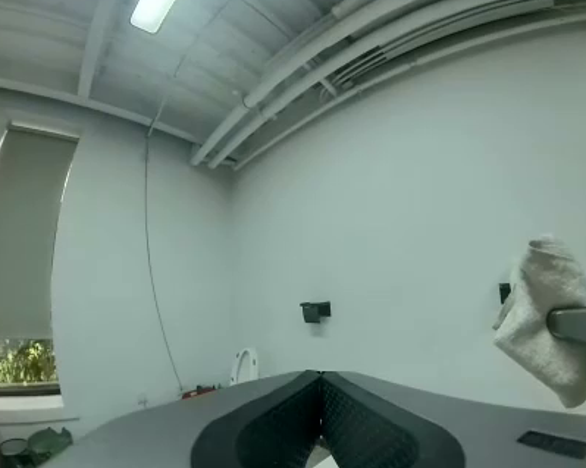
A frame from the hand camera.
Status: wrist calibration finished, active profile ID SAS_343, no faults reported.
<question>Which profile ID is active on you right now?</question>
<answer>It's SAS_343.</answer>
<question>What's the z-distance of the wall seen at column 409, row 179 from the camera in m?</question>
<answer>1.22 metres.</answer>
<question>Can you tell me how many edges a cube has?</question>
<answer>A cube has 12 edges.</answer>
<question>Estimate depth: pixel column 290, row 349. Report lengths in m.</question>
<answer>1.64 metres.</answer>
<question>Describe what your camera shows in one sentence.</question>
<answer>An upward-tilted view of a pale room shows exposed pipes along the ceiling, a window with a shade on the left, dark gripper fingers at the bottom, and a white cloth held by a grey object on the right.</answer>
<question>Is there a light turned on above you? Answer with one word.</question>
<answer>Yes</answer>
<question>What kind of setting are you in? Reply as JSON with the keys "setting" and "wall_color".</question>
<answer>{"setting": "indoor room", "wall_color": "white"}</answer>
